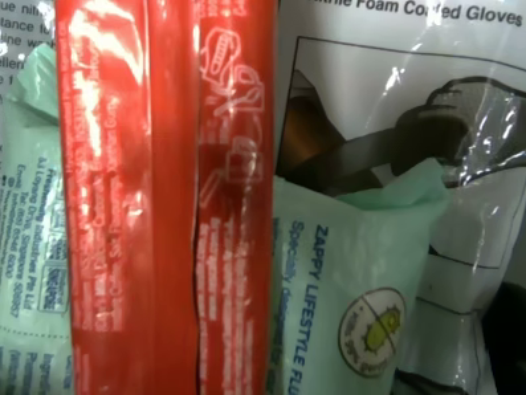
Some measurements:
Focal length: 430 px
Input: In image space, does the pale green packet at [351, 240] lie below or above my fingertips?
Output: In the image, the pale green packet at [351, 240] is above the fingertips.
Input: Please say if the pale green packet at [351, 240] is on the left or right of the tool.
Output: Right, judging by the image.
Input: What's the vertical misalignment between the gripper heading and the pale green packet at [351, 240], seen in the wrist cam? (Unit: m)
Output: Should be 0.036m up.
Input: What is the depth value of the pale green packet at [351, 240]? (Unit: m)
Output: 0.059m or so.
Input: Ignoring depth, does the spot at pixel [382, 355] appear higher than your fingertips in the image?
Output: No.
